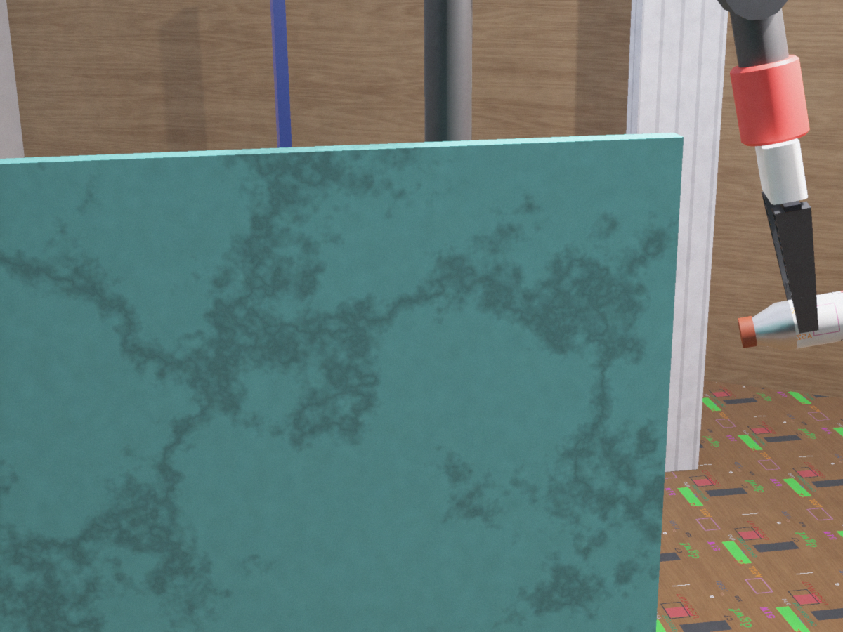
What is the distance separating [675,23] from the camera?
117.09 inches

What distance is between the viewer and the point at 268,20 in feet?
14.224

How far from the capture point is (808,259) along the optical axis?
1.080m

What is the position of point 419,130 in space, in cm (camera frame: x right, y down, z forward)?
(-0.9, -66.4, 422.0)

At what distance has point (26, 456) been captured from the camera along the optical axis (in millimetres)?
835

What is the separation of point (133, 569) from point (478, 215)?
366mm

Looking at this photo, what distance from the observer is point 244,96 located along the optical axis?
447.0 cm

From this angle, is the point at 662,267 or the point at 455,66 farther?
the point at 455,66

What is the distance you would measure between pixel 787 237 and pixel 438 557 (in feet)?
1.452

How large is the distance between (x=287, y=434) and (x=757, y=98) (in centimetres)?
53.0

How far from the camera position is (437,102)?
108.6cm

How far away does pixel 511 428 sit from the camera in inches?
34.99

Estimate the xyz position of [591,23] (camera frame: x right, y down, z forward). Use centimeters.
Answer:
(55.9, -96.0, 386.2)

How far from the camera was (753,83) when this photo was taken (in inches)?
41.68

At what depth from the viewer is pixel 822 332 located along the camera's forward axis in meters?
1.119

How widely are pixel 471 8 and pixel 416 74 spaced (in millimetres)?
3144

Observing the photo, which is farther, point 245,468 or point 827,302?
point 827,302

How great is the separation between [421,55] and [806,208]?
3.201m

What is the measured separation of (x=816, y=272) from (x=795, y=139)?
9.477 ft

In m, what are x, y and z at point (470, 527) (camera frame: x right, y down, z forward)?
(0.038, 0.164, 0.909)

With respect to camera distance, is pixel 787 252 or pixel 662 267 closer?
pixel 662 267
